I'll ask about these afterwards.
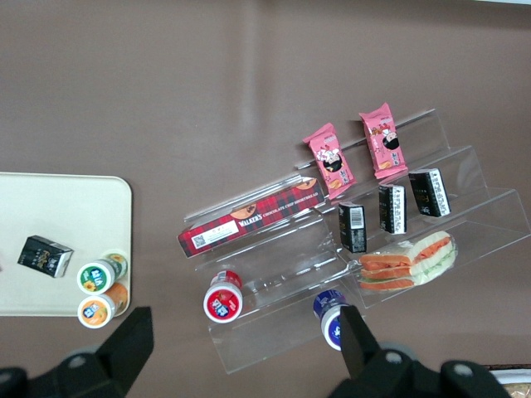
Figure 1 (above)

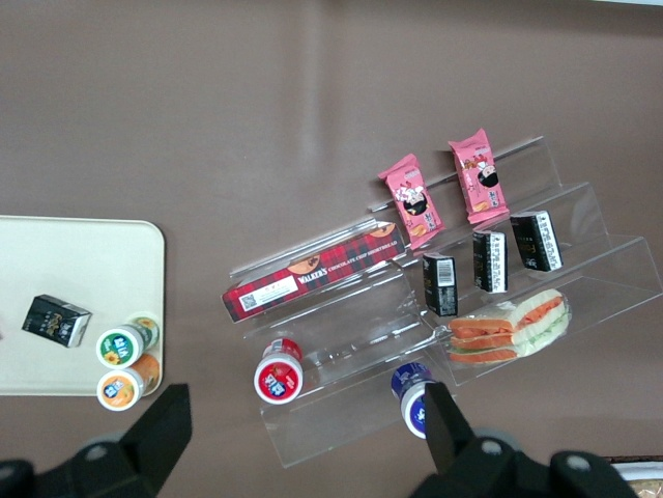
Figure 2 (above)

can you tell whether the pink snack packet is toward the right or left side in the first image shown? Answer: Right
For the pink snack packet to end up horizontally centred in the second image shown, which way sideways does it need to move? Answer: Left
